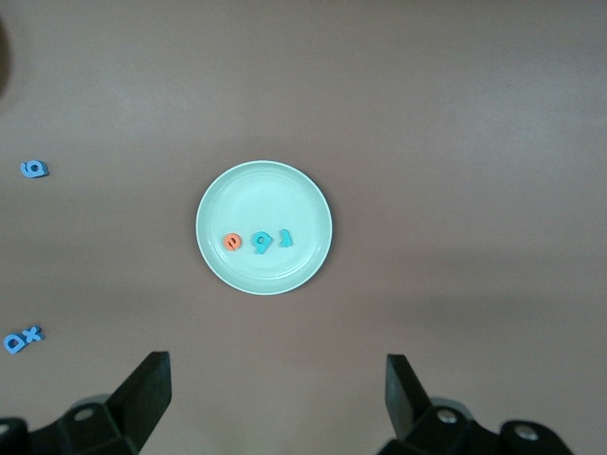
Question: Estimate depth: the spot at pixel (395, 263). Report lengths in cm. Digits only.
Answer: 56.5

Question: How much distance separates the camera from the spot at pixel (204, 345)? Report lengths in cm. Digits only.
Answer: 59.5

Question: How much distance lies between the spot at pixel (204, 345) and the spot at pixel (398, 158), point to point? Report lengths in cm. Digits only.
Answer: 42.4

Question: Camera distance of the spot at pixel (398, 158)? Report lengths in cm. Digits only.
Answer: 53.9

